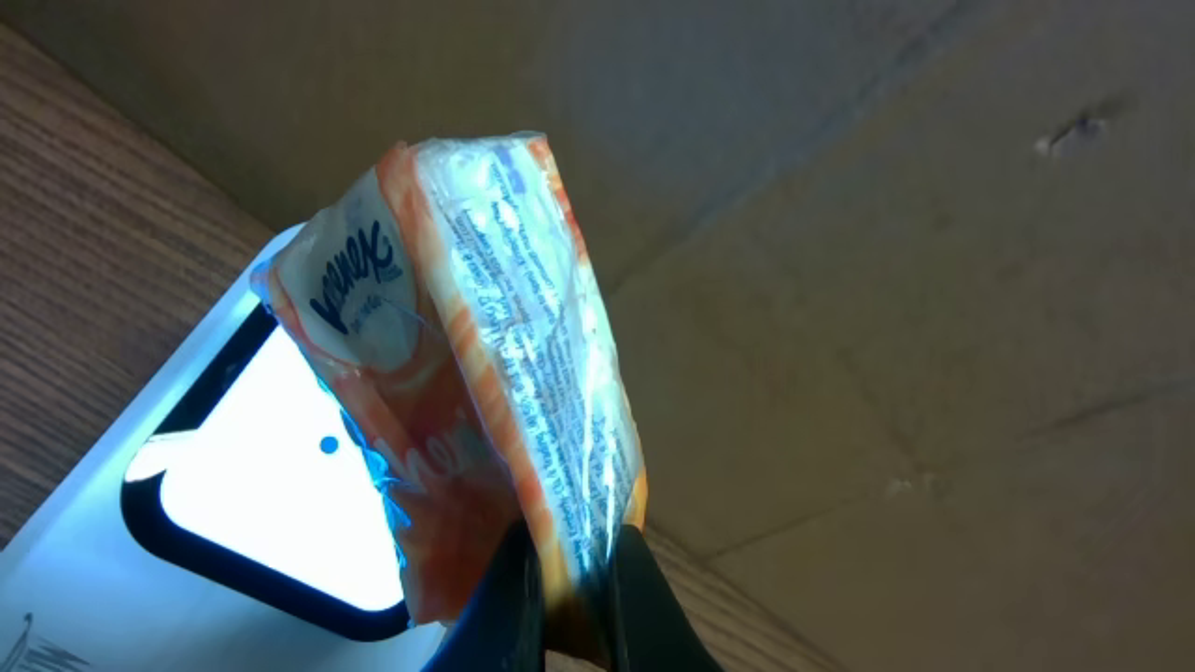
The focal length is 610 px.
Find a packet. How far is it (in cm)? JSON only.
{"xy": [430, 286], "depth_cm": 7.7}
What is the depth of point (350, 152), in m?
0.226
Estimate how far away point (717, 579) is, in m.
0.314
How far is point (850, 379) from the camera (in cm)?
23.5
